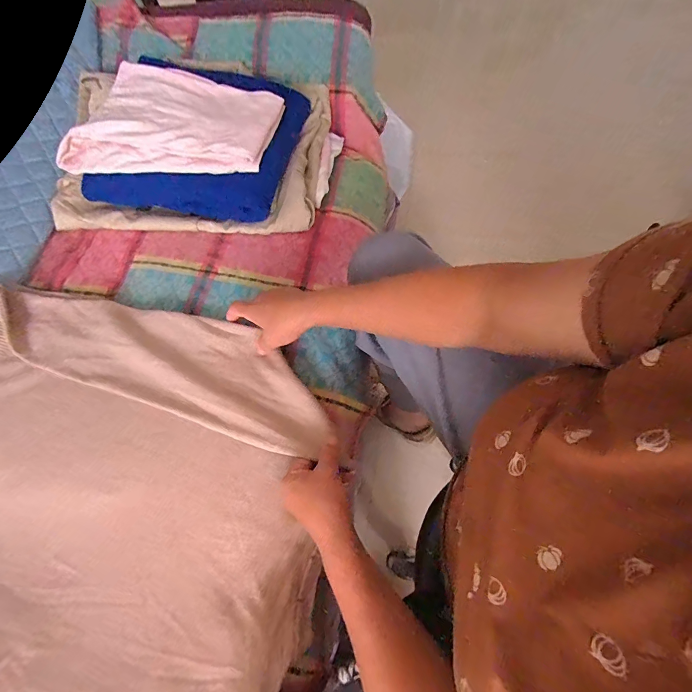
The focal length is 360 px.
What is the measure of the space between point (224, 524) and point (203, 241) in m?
0.438

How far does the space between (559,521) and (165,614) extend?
41.4 cm

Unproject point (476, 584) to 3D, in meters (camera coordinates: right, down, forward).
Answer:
(0.094, 0.172, 0.262)

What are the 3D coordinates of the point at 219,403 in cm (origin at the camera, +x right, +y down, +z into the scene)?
(-16.7, 7.6, 47.8)

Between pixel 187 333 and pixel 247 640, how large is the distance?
0.377m

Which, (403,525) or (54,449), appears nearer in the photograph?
(54,449)

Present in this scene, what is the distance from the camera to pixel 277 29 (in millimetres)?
661

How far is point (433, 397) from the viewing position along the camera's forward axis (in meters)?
0.488

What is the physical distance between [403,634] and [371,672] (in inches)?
1.56

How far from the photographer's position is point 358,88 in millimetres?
718

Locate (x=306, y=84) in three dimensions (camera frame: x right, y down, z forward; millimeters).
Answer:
(-76, -497, 688)

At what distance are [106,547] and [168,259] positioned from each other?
41.5 cm

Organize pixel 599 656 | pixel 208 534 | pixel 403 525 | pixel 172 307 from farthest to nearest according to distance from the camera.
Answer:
pixel 403 525
pixel 172 307
pixel 208 534
pixel 599 656

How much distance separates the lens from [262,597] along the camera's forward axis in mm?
409

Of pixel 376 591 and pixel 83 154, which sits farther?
pixel 83 154

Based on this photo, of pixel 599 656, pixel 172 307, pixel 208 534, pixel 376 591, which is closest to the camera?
pixel 599 656

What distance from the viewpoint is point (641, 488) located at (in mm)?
188

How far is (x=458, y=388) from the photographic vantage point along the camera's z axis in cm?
46.0

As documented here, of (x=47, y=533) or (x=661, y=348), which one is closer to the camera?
(x=661, y=348)

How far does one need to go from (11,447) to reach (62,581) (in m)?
0.193

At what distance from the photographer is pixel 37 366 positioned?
0.522m

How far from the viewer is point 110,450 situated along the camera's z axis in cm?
46.6

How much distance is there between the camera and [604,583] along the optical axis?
0.647 ft
